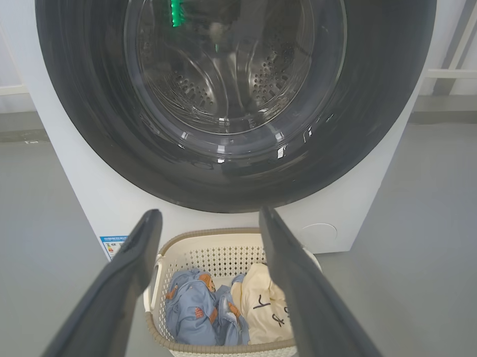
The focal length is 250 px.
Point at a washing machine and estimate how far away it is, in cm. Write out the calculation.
Pixel: (223, 100)
Edges: (44, 124), (405, 124)
Span in the image = 405 - 44 = 361 px
Real span ≈ 57.3 cm
Depth = focal length · real span / span in the image = 250 · 57.3 / 361 = 39.7 cm
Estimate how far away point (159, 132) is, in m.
0.395
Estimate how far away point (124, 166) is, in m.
0.392
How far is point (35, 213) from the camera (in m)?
0.760
